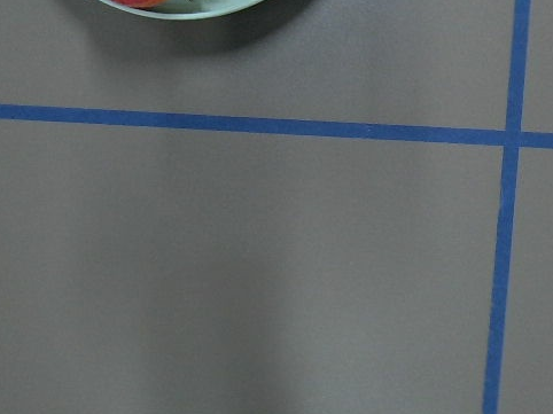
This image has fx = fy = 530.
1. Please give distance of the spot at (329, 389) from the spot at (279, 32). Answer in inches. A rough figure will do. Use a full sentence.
A straight line from the spot at (329, 389) to the spot at (279, 32) would be 10 inches long.
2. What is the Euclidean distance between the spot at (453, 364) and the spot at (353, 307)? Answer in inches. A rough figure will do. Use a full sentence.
From the spot at (453, 364) to the spot at (353, 307) it is 3 inches.
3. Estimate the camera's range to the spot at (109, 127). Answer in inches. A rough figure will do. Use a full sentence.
The spot at (109, 127) has a depth from the camera of 14 inches.
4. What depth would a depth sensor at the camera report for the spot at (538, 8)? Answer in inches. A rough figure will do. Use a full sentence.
The photo places the spot at (538, 8) at a depth of 14 inches.
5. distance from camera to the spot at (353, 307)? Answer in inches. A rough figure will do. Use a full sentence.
The spot at (353, 307) is at a depth of 14 inches.
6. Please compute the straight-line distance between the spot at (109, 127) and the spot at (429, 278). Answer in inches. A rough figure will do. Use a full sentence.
Taking depth into account, the spot at (109, 127) and the spot at (429, 278) are 9 inches apart.
